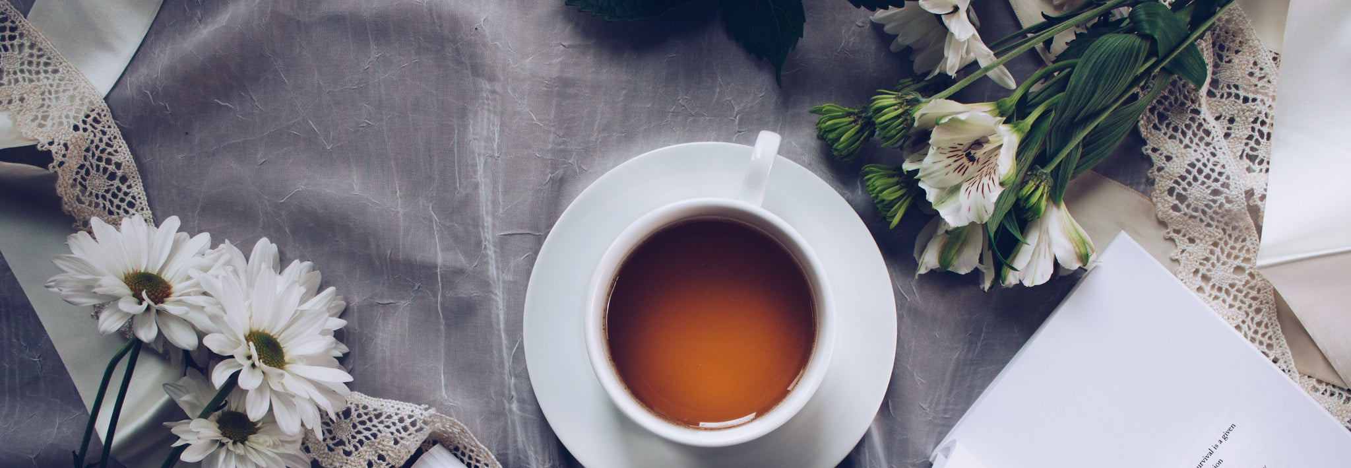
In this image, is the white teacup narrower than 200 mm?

yep

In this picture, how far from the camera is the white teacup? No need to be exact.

Roughly 271 mm from the viewpoint.

